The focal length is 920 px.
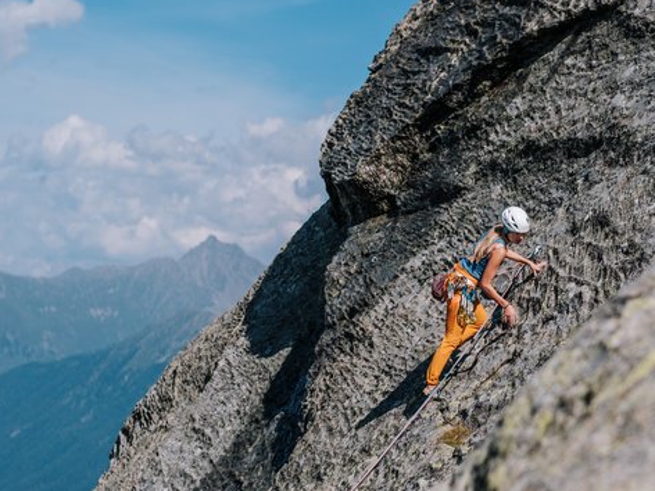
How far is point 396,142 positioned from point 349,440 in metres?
7.32

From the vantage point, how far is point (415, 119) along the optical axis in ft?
70.5

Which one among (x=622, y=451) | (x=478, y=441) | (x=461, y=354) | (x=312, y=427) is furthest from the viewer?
(x=312, y=427)

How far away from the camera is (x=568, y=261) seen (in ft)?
52.0

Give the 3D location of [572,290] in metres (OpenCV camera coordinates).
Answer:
(4.07, 0.75, 15.25)

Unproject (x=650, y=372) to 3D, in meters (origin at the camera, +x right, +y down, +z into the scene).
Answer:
(2.46, 0.97, 6.99)

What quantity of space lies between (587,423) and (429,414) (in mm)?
8578

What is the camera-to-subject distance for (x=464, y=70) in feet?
67.9

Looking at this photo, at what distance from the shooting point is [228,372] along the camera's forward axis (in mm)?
25283

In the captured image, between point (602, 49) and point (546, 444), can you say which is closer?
point (546, 444)

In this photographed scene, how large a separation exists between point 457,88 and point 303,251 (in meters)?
8.40

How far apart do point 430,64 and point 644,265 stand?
845cm

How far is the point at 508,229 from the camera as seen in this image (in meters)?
15.3

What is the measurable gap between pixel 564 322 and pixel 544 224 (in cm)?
368

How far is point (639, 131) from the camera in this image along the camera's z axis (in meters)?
17.5

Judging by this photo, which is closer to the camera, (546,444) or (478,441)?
(546,444)

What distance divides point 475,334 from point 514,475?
935 cm

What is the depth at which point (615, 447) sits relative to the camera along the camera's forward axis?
22.0 ft

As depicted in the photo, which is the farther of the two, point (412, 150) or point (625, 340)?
point (412, 150)

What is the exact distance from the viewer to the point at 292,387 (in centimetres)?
2318

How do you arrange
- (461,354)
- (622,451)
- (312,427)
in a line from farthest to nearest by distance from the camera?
(312,427) > (461,354) > (622,451)

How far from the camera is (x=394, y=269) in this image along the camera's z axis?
20.8m

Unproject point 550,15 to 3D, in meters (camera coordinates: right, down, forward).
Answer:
(4.74, -4.89, 19.45)
